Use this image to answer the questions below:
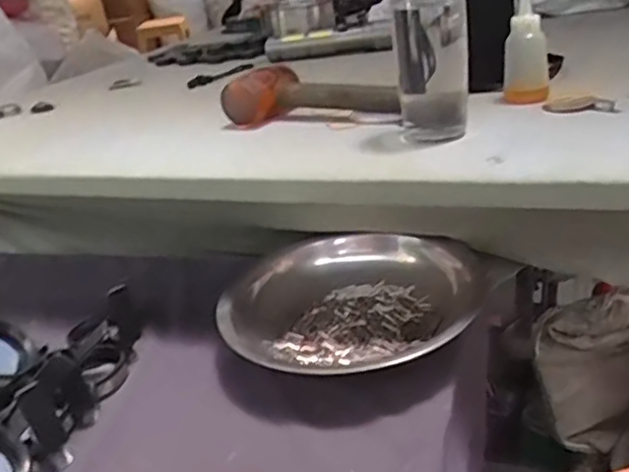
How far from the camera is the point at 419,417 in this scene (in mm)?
528

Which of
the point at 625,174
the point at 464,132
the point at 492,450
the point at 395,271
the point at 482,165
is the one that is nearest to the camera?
the point at 625,174

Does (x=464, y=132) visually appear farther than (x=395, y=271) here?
No

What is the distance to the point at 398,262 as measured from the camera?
2.257ft

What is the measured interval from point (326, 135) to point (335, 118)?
2.19 inches

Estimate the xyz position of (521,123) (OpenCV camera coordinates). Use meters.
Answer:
(0.209, -0.114, 0.626)

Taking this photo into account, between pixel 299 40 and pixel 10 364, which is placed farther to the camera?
pixel 299 40

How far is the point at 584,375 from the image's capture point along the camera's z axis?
2.513 feet

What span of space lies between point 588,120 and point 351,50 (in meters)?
0.56

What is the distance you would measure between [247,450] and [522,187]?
0.31 m

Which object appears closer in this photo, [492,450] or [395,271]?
[395,271]

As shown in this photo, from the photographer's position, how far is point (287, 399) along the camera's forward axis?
1.892 ft

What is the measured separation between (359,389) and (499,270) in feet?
0.82

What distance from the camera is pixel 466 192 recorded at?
0.52 meters

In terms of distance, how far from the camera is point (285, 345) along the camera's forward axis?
2.095ft

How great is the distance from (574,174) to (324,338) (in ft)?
0.95

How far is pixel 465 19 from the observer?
0.56 m

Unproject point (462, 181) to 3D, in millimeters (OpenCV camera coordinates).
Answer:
(122, -45, 512)

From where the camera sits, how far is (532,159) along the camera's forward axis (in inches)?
20.45

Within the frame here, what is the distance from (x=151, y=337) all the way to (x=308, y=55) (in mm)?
576

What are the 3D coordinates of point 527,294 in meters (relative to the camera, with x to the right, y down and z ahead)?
(0.359, 0.099, 1.048)

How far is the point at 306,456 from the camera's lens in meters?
0.51

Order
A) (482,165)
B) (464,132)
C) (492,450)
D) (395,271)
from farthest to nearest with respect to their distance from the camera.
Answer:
(492,450), (395,271), (464,132), (482,165)
